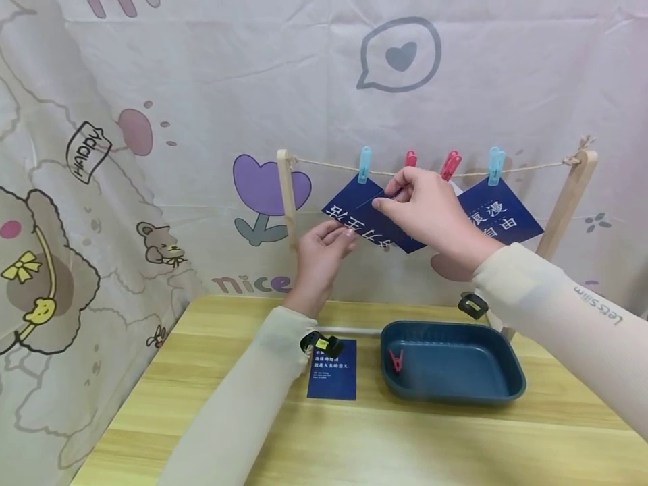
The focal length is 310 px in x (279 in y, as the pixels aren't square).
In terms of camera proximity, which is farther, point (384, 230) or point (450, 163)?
point (384, 230)

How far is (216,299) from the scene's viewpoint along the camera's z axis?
0.805m

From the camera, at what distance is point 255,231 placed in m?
0.655

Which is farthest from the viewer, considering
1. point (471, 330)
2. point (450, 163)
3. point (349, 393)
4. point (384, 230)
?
point (471, 330)

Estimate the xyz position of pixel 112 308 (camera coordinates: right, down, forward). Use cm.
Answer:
(-39.2, 13.4, 58.3)

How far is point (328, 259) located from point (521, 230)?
1.014ft

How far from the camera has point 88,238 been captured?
52.0 centimetres

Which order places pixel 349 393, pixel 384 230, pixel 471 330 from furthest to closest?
pixel 471 330 → pixel 349 393 → pixel 384 230

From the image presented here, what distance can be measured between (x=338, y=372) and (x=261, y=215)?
381 millimetres

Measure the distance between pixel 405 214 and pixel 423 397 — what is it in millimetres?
404

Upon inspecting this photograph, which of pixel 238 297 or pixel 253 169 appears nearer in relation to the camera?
pixel 253 169

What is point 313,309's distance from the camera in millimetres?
437

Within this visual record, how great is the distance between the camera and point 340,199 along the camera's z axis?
19.27 inches

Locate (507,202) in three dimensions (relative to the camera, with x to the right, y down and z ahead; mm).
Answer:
(272, -67, 460)

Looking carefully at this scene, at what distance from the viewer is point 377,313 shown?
2.461 ft

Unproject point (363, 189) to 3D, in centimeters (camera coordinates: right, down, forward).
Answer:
(6.0, -9.2, 47.7)

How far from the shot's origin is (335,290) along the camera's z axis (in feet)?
2.542

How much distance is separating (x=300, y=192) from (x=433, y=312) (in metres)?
0.436

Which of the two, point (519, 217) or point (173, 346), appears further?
point (173, 346)

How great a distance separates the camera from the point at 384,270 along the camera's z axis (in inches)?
27.92

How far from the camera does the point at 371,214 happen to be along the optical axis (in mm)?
508

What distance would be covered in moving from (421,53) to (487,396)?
618 mm

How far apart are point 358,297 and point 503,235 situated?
14.93 inches
